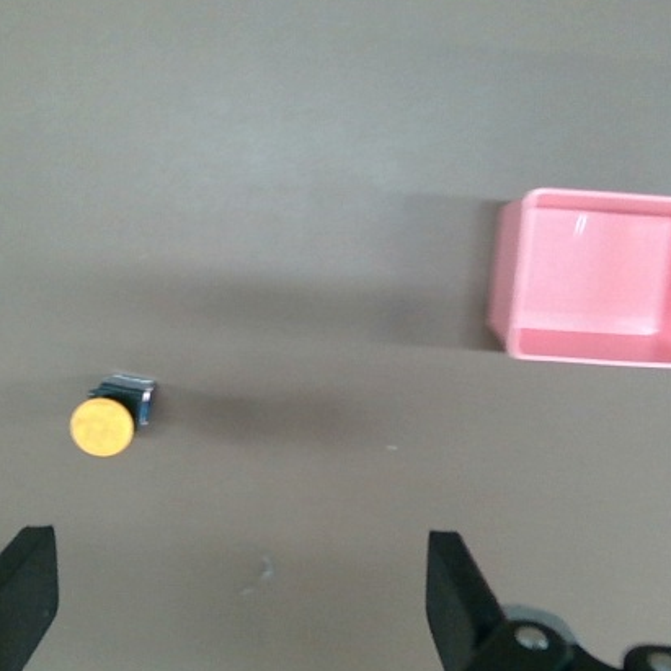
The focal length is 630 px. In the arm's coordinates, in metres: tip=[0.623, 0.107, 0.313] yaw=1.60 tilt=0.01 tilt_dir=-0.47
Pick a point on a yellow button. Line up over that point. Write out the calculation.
Yellow button: at (106, 422)
Where the gripper would land: (273, 345)
Error right in the image ≈ -0.105 m
Error up in the image ≈ -0.036 m
Image right, in the arm's axes = (cos(yaw), sin(yaw)) = (cos(1.60), sin(1.60)) = (-0.029, 1.000)
Image up, in the arm's axes = (-sin(yaw), cos(yaw)) = (-1.000, -0.029)
Move = error right × image right + error up × image up = -0.105 × (-0.029, 1.000) + (-0.036) × (-1.000, -0.029) = (0.039, -0.104) m
New position = tip + move = (0.623, 0.107) + (0.039, -0.104) = (0.662, 0.003) m
Length of the move = √(0.039² + (-0.104)²) = 0.111 m
Lined up before the move (within 0.02 m)? 0.111 ≥ 0.02, so no
